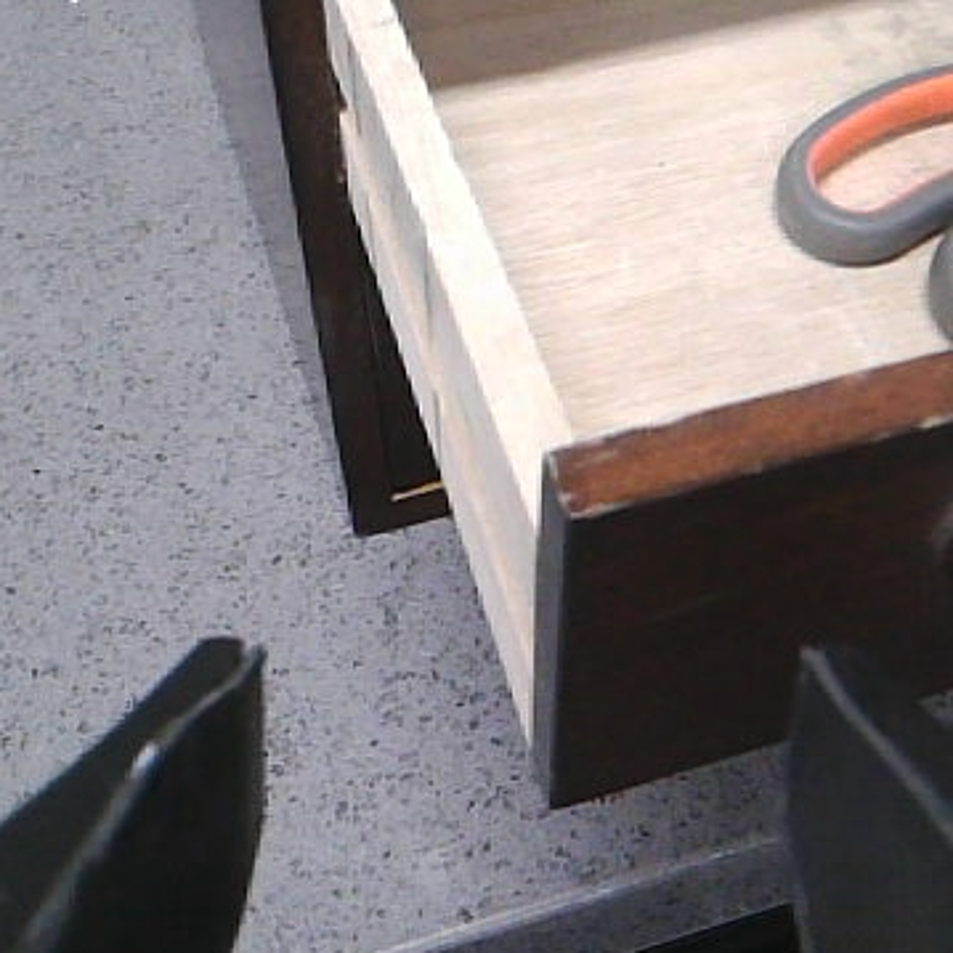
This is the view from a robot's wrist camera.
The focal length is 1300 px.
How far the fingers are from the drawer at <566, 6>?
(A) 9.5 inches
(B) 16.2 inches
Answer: A
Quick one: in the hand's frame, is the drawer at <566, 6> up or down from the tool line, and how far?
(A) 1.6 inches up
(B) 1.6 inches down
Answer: A
